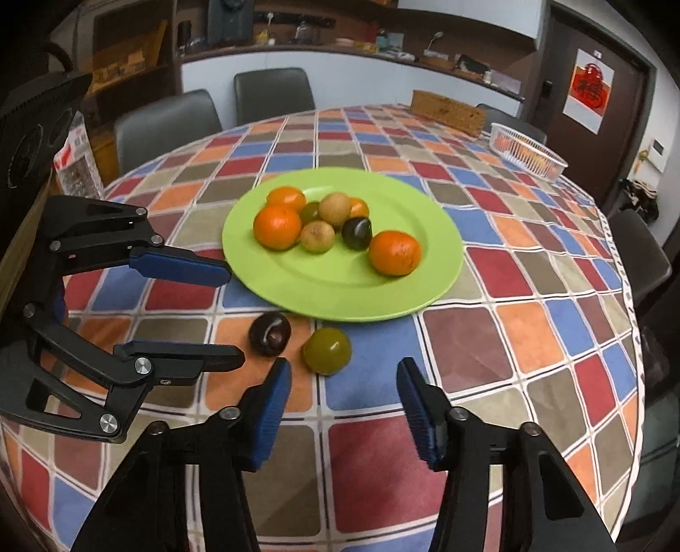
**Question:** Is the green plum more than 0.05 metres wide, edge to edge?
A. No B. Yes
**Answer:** A

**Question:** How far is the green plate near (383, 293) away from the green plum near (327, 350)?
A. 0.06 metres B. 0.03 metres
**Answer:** A

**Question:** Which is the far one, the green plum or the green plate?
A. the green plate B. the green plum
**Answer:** A

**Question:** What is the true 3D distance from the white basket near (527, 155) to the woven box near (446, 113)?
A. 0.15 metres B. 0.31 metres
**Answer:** B

